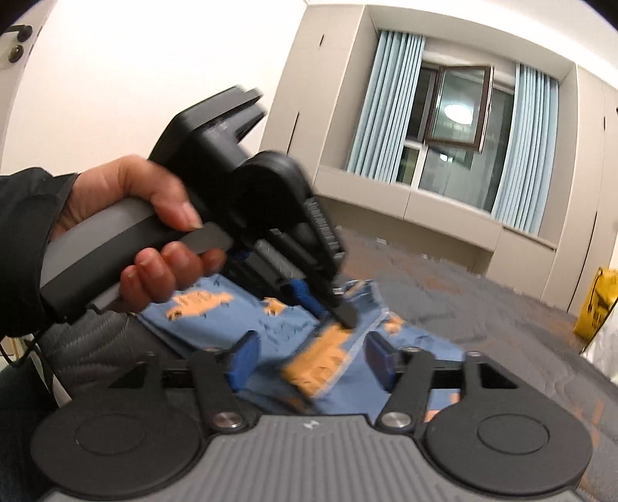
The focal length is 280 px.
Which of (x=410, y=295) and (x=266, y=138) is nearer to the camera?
(x=410, y=295)

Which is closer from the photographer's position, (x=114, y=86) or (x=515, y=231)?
(x=114, y=86)

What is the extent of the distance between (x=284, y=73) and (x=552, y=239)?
2502 mm

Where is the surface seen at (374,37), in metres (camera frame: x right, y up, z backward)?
(0.584, 2.182, -2.034)

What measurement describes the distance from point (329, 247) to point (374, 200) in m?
1.83

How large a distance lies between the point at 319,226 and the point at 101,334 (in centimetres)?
20.7

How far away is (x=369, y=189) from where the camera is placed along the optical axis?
1.91m

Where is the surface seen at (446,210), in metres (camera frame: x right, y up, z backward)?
(0.880, 0.365, -1.727)

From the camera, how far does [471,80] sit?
202.5cm

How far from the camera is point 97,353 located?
0.570 feet

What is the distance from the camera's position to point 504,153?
7.007 ft

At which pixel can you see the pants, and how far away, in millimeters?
[321,361], 191 millimeters

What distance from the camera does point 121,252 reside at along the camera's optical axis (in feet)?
0.41

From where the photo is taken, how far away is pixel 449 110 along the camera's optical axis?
221.3cm

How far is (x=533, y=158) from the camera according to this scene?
1.74 meters

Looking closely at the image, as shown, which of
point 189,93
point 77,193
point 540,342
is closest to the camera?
point 77,193

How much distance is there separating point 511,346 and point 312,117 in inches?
80.35

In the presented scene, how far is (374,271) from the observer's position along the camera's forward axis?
0.74 metres
